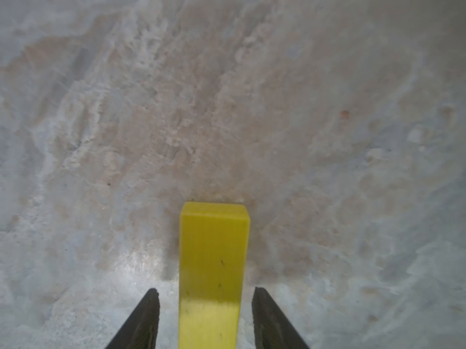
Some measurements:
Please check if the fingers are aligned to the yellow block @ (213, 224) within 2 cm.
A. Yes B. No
B.
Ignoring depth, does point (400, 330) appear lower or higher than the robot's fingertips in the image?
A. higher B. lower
B.
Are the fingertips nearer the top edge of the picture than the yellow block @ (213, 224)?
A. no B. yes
A.
